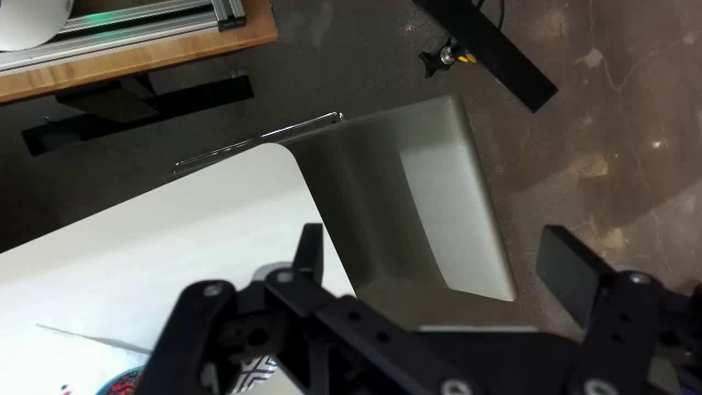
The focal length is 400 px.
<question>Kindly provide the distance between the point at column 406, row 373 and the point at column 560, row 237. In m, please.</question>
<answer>0.099 meters</answer>
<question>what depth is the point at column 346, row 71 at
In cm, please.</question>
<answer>146.8 centimeters</answer>
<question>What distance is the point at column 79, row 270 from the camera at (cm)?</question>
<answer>60.1 centimeters</answer>
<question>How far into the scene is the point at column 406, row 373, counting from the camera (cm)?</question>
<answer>7.2 centimeters</answer>
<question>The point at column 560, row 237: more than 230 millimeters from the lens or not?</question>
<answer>no</answer>
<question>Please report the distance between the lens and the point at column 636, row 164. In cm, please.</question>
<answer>186.8 centimeters</answer>
